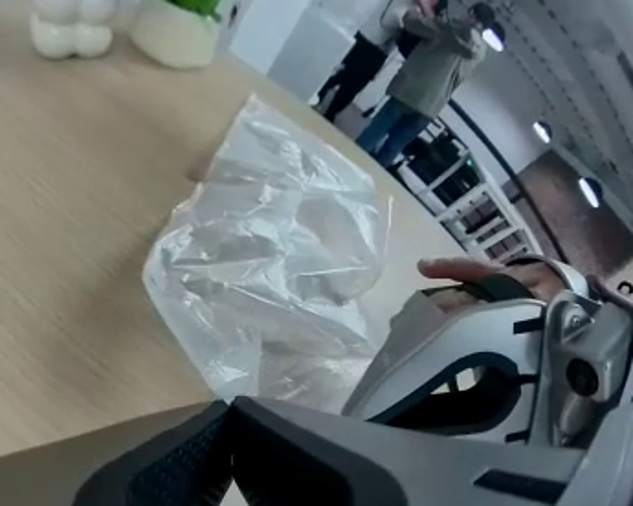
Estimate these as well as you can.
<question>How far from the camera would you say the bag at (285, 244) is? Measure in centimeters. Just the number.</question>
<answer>24.1</answer>
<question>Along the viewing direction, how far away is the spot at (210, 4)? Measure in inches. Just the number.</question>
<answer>10.1</answer>
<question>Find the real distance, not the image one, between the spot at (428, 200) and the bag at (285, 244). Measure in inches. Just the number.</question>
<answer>127.5</answer>
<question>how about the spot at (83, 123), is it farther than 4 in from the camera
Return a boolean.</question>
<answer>true</answer>
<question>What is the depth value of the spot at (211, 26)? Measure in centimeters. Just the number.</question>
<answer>28.3</answer>
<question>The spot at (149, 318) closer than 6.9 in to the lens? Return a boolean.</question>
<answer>true</answer>
